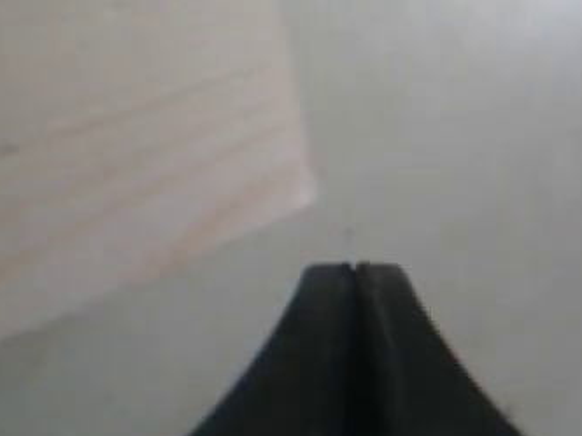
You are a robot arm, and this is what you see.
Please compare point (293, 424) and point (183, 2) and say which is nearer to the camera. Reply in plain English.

point (293, 424)

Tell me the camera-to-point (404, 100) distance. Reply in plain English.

It's 23.3 centimetres away.

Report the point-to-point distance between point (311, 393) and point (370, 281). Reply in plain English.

About 2.8 centimetres.

